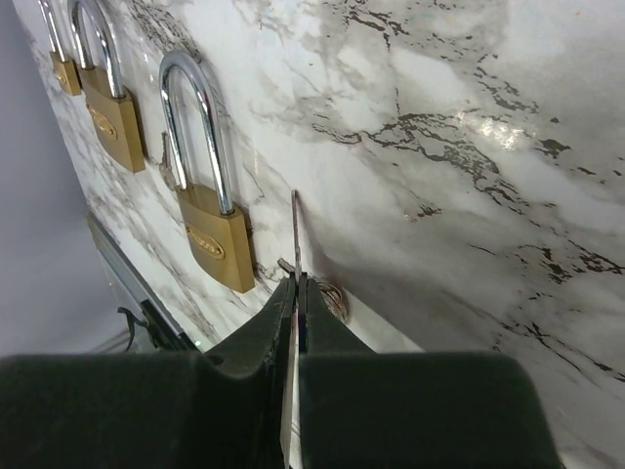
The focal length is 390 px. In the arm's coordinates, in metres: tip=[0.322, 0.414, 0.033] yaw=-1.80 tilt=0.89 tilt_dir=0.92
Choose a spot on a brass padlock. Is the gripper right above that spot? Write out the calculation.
Brass padlock: pixel (213, 220)
Where the gripper would land: (326, 272)
Error right in the picture ≈ -0.062 m
Error up in the picture ≈ 0.005 m
Picture right, in the arm's axes = (cos(yaw), sin(yaw)) = (cos(-1.80), sin(-1.80)) = (-0.227, -0.974)
Picture up, in the arm's axes = (-sin(yaw), cos(yaw)) = (0.974, -0.227)
Move = error right * picture right + error up * picture up = -0.062 * (-0.227, -0.974) + 0.005 * (0.974, -0.227) = (0.019, 0.059) m
Target = tip + move = (0.322, 0.414) + (0.019, 0.059) = (0.341, 0.473) m
Length of the move = sqrt(0.019^2 + 0.059^2) = 0.062 m
Lined up (within 0.02 m)? 0.062 >= 0.02, so no
